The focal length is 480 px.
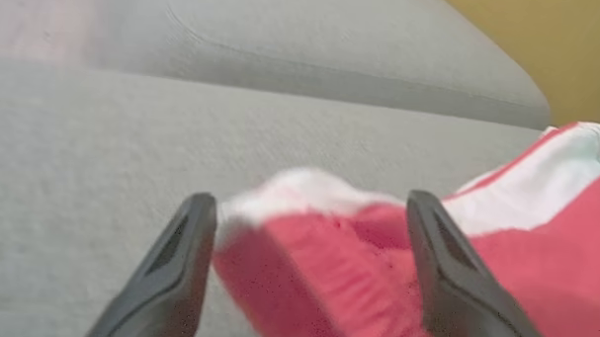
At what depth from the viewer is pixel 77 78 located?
0.264 m

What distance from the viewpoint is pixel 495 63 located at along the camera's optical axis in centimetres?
67.1

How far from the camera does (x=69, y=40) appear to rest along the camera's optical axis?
103.5 cm

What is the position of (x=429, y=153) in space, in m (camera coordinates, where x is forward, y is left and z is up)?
(0.313, -0.084, 0.010)

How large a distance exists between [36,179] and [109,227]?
3.7 centimetres

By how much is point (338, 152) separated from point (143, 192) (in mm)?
119

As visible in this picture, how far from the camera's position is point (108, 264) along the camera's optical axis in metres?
0.166

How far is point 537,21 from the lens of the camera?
0.766 m

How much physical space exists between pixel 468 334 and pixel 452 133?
29.8 cm

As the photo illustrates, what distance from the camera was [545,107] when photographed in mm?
680

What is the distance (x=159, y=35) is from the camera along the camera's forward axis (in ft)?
1.594

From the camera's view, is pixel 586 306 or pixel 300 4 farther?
pixel 300 4

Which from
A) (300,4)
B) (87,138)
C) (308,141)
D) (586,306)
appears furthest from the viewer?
(300,4)

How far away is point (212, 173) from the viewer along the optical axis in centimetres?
22.4

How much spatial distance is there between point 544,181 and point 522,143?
0.126 m

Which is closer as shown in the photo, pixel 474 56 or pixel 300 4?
pixel 300 4

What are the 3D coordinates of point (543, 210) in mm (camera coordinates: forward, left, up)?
(264, -135, -23)

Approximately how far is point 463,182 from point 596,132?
99mm

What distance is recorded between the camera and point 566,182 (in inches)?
10.99

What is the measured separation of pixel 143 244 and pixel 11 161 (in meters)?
0.066

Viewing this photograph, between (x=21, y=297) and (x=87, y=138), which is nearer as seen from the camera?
(x=21, y=297)

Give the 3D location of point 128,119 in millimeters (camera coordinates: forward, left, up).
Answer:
(244, 86, 25)

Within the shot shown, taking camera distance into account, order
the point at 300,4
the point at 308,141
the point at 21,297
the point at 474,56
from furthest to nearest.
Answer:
1. the point at 474,56
2. the point at 300,4
3. the point at 308,141
4. the point at 21,297
